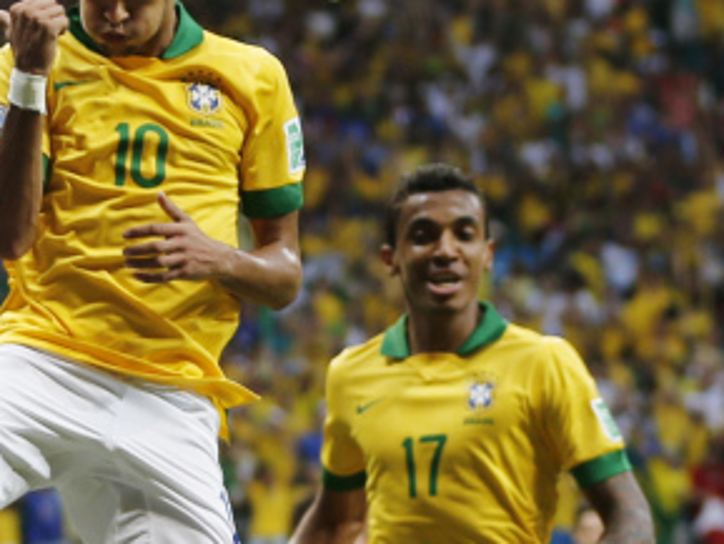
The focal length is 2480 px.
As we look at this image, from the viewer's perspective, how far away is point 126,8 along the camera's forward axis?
267 inches

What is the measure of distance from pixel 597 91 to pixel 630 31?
1.56 meters

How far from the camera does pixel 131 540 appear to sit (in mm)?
6900

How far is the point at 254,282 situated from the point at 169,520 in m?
0.73

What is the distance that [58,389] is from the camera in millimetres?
6790

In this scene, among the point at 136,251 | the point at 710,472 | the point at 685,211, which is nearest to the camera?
the point at 136,251

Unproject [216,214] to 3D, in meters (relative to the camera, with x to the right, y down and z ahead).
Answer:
(-0.41, -0.16, 7.00)

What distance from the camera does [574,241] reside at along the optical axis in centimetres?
3026

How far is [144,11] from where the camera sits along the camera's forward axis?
6.80 m

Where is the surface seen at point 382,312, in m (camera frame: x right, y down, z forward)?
(0.22, 0.44, 27.21)

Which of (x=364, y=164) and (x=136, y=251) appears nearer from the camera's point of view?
(x=136, y=251)

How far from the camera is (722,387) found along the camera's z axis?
89.9 ft

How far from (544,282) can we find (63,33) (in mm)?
22475

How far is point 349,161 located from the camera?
30.0 m

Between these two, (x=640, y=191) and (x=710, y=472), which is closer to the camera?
(x=710, y=472)

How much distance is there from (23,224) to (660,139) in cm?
2598

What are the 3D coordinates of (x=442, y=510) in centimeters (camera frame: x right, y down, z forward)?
(25, 75, 780)

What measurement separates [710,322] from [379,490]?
71.5ft

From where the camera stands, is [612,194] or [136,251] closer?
[136,251]

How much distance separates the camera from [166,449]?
22.6 ft

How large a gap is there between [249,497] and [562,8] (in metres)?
11.6

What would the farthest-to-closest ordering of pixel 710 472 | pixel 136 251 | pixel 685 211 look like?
pixel 685 211 → pixel 710 472 → pixel 136 251

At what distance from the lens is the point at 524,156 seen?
31.1 m
